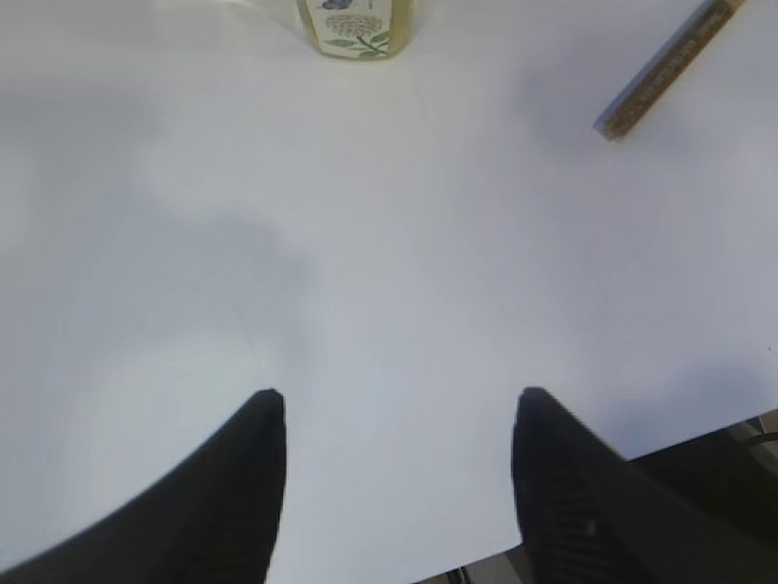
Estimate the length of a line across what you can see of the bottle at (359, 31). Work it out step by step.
Actual size ~ 5.5 cm
Edges: (305, 31), (410, 31)
Size in the image = 410 - 305 = 105 px
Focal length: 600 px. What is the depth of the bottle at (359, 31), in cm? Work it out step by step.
Depth = focal length * actual size / size in the image = 600 * 5.5 / 105 = 31.4 cm
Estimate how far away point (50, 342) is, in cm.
33.5
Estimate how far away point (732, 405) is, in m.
0.34
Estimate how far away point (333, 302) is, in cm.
33.7
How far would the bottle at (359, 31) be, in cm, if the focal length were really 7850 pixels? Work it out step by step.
Depth = focal length * actual size / size in the image = 7850 * 5.5 / 105 = 411.2 cm
